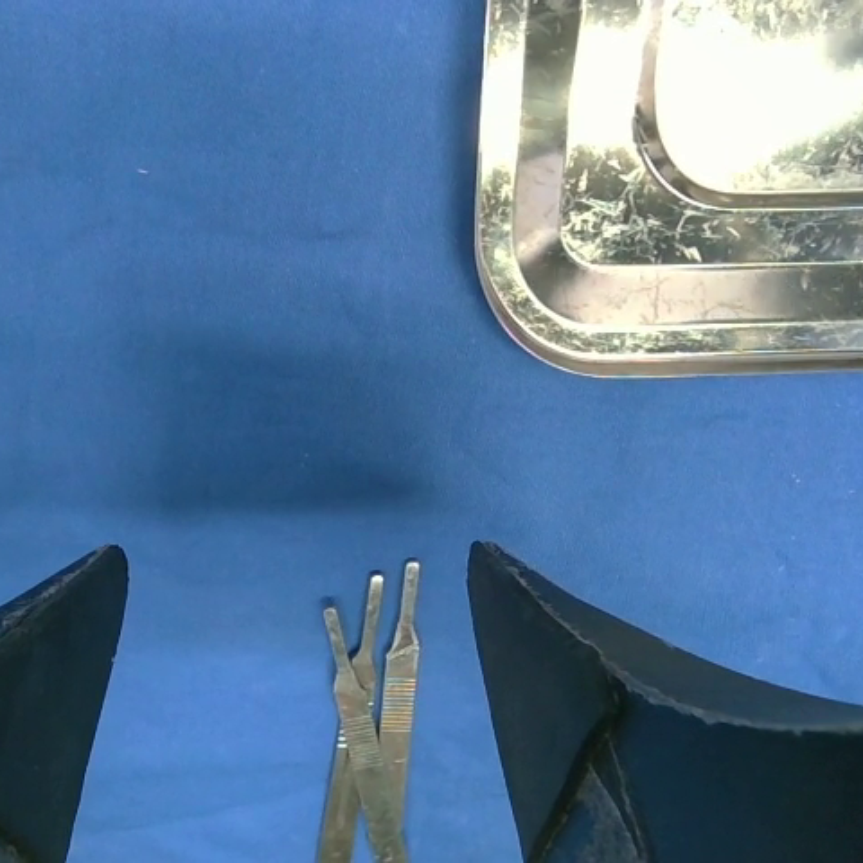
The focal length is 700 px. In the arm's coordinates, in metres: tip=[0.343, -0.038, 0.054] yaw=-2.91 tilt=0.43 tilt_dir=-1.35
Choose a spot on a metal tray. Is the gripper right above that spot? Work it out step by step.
Metal tray: pixel (691, 157)
Going straight down, the gripper lands at: (302, 482)
Gap right in the image ≈ 0.084 m
Gap up in the image ≈ 0.078 m
Image right, in the arm's axes = (cos(yaw), sin(yaw)) = (cos(-2.91), sin(-2.91)) = (-0.973, -0.230)
Image up, in the arm's axes = (-sin(yaw), cos(yaw)) = (0.230, -0.973)
Move = gap right * image right + gap up * image up = 0.084 * (-0.973, -0.230) + 0.078 * (0.230, -0.973) = (-0.064, -0.095) m
Target = tip + move = (0.343, -0.038) + (-0.064, -0.095) = (0.279, -0.133) m
Length of the move = sqrt((-0.064)^2 + (-0.095)^2) = 0.115 m
Lined up (within 0.02 m)? 0.115 >= 0.02, so no
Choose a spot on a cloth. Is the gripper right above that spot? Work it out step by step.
Cloth: pixel (119, 265)
Going straight down, the gripper lands at: (302, 482)
Gap right in the image ≈ -0.040 m
Gap up in the image ≈ 0.055 m
Image right, in the arm's axes = (cos(yaw), sin(yaw)) = (cos(-2.91), sin(-2.91)) = (-0.973, -0.230)
Image up, in the arm's axes = (-sin(yaw), cos(yaw)) = (0.230, -0.973)
Move = gap right * image right + gap up * image up = -0.040 * (-0.973, -0.230) + 0.055 * (0.230, -0.973) = (0.052, -0.044) m
Target = tip + move = (0.343, -0.038) + (0.052, -0.044) = (0.395, -0.082) m
Length of the move = sqrt(0.052^2 + (-0.044)^2) = 0.068 m
Lined up (within 0.02 m)? 0.068 >= 0.02, so no
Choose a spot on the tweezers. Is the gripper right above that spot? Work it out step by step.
Tweezers: pixel (371, 765)
Going straight down, the gripper lands at: (302, 482)
Gap right in the image ≈ 0.022 m
Gap up in the image ≈ -0.105 m
Image right, in the arm's axes = (cos(yaw), sin(yaw)) = (cos(-2.91), sin(-2.91)) = (-0.973, -0.230)
Image up, in the arm's axes = (-sin(yaw), cos(yaw)) = (0.230, -0.973)
Move = gap right * image right + gap up * image up = 0.022 * (-0.973, -0.230) + (-0.105) * (0.230, -0.973) = (-0.046, 0.097) m
Target = tip + move = (0.343, -0.038) + (-0.046, 0.097) = (0.297, 0.059) m
Length of the move = sqrt((-0.046)^2 + 0.097^2) = 0.107 m
Lined up (within 0.02 m)? 0.107 >= 0.02, so no
